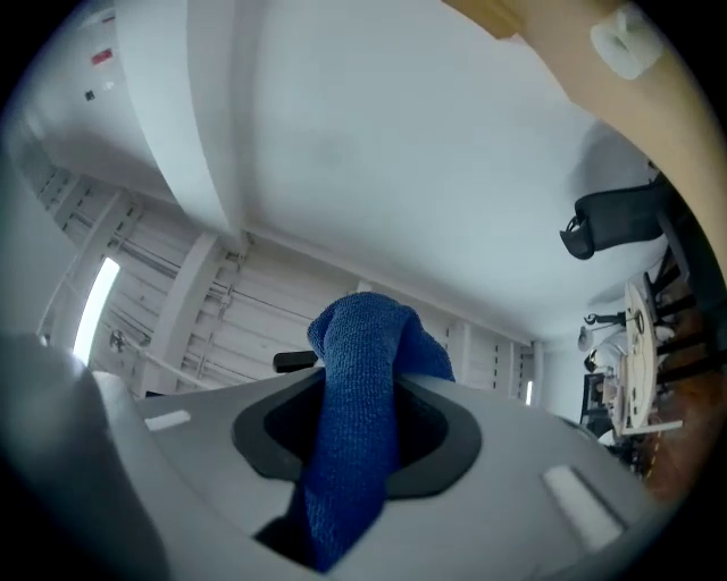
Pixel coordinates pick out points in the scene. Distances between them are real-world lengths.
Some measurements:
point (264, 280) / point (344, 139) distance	150cm
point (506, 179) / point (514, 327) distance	286cm
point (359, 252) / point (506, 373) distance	344cm
